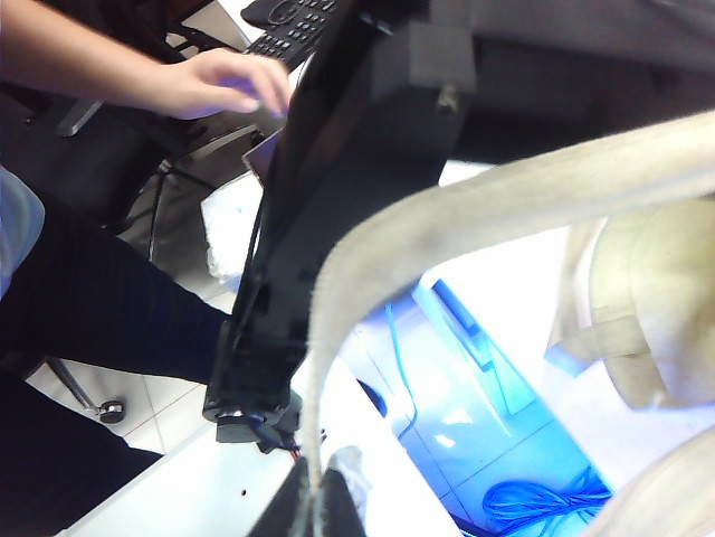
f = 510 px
The distance between the camera and the surface at (340, 490) comes out to 0.087 meters.
Looking through the camera, the surface at (521, 350) is about 0.471 meters away.
The picture puts the surface at (342, 38) at a depth of 0.173 meters.
Between the surface at (454, 87) and the surface at (355, 414), the more distant from the lens is the surface at (355, 414).
The depth of the surface at (120, 38) is 1.267 meters.
The surface at (645, 463) has a depth from the camera of 0.399 meters.
The distance of the surface at (645, 463) from the surface at (355, 414) is about 0.245 meters.
The 3D distance between the surface at (120, 38) and the surface at (454, 87) comes to 1.415 meters.
